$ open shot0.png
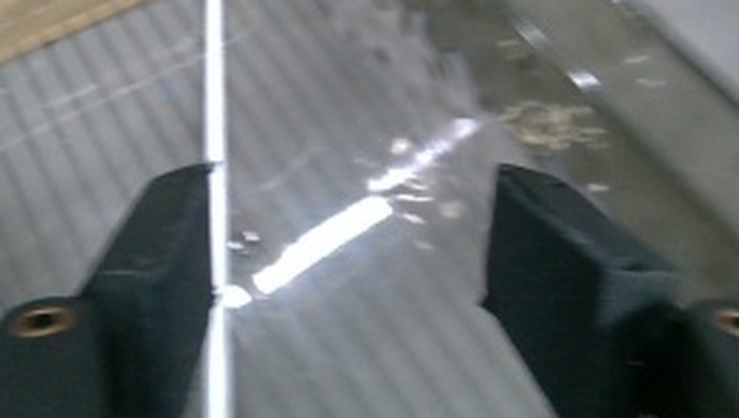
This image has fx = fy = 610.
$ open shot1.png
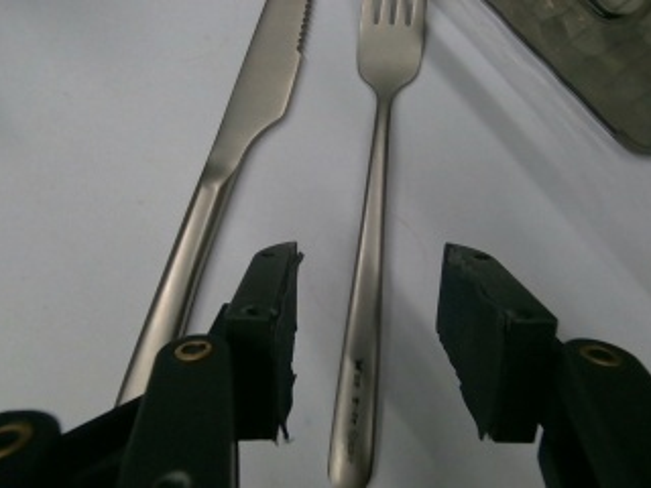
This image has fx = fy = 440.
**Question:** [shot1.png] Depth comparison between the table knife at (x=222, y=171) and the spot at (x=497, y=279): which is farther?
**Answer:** The table knife at (x=222, y=171)

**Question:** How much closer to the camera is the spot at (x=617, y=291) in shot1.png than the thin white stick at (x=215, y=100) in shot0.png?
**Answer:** 8.1 centimetres

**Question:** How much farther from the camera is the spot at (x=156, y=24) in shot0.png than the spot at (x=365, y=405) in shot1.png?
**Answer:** 9.4 centimetres

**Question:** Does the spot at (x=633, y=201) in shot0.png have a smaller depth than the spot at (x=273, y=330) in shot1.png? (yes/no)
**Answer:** No

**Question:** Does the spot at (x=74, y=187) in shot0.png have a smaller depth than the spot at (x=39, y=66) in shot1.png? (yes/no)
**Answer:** No

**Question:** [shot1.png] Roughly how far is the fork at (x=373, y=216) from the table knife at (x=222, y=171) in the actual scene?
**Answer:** Approximately 5.4 centimetres

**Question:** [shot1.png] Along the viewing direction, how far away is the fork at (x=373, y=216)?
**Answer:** Approximately 14.7 centimetres

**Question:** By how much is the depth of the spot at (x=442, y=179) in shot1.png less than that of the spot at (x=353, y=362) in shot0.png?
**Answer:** 4.2 centimetres

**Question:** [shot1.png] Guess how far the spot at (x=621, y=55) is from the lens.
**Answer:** Approximately 12.7 centimetres

